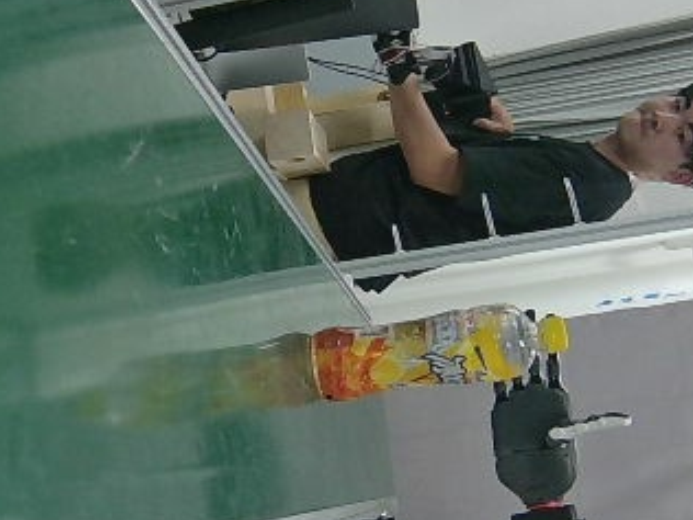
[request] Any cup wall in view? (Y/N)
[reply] N
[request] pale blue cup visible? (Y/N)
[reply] N
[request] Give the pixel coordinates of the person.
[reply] (512,178)
